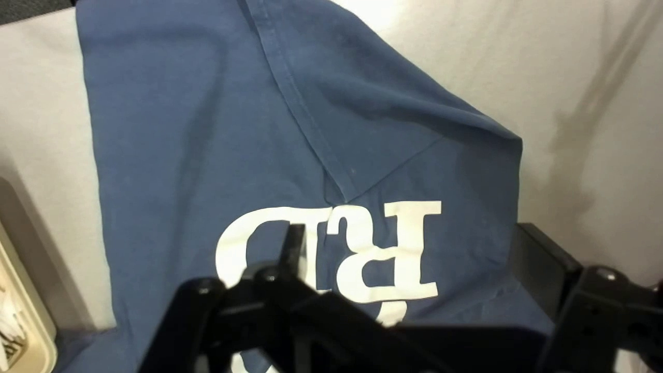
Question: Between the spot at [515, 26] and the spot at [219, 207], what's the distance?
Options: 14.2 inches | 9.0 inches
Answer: 14.2 inches

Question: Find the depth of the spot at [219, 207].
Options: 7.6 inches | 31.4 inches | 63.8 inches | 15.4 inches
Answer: 15.4 inches

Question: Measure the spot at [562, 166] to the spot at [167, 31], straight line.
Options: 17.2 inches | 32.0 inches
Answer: 17.2 inches

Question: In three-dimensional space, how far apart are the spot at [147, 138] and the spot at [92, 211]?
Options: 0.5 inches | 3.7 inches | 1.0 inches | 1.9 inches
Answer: 3.7 inches

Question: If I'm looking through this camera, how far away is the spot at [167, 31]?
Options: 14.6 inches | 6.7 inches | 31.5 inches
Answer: 14.6 inches

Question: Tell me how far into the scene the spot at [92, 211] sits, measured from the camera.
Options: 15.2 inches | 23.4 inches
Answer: 15.2 inches

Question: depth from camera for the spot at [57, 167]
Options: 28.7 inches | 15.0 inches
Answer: 15.0 inches

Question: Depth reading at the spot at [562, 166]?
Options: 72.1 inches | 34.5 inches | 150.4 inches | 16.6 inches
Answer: 16.6 inches

